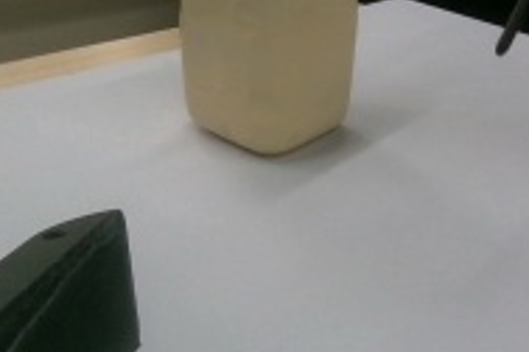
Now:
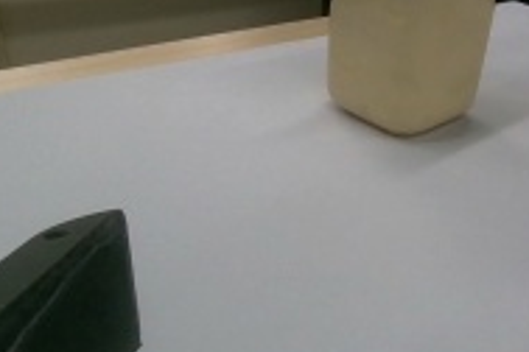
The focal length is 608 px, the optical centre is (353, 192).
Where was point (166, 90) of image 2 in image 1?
[2, 120]
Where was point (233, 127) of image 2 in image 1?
[78, 159]
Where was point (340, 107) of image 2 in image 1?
[201, 128]
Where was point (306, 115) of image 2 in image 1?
[164, 140]
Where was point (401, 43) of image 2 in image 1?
[256, 57]
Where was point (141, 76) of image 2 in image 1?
out of view
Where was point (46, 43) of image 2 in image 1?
out of view
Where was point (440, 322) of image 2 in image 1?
out of view
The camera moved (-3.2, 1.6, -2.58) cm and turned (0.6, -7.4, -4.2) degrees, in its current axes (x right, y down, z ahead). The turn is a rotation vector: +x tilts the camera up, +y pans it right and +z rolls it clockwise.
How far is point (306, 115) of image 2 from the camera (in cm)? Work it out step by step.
Match in image 1: (164, 140)
Lens distortion: small
Without the rotation = (164, 140) rotated by (-0.6, 7.4, 4.2) degrees = (251, 137)
Disparity in x = 251 - 306 = -55 px
Pixels from centre = 251 - 353 = -102 px
Depth = (focal length * move right - pixels from centre * move ahead) / disparity = (608 * (-3.2) - (-102) * (-2.58)) / (-55) = (-1945.6 - 263.16) / (-55) = -2208.76 / (-55) = 40.2 cm
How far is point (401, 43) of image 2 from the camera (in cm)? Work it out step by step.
Match in image 1: (256, 57)
Lens distortion: small
Without the rotation = (256, 57) rotated by (-0.6, 7.4, 4.2) degrees = (345, 61)
Disparity in x = 345 - 401 = -56 px
Pixels from centre = 345 - 353 = -8 px
Depth = (focal length * move right - pixels from centre * move ahead) / disparity = (608 * (-3.2) - (-8) * (-2.58)) / (-56) = (-1945.6 - 20.64) / (-56) = -1966.24 / (-56) = 35.1 cm
